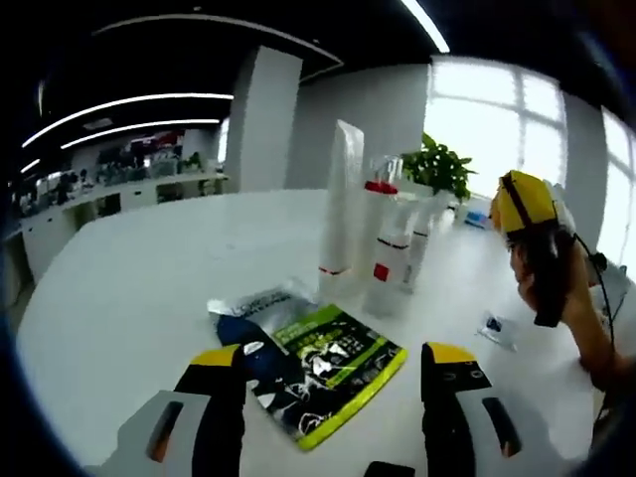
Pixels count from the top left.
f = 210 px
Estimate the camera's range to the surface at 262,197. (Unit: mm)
About 698 mm from the camera.
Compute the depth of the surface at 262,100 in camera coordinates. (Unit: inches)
82 in, roughly.
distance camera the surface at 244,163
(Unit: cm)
Close to 230 cm.
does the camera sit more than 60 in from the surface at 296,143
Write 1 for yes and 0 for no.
1
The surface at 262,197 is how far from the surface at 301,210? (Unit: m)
My estimate is 0.23 m.
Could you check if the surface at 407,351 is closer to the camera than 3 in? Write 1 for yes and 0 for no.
0
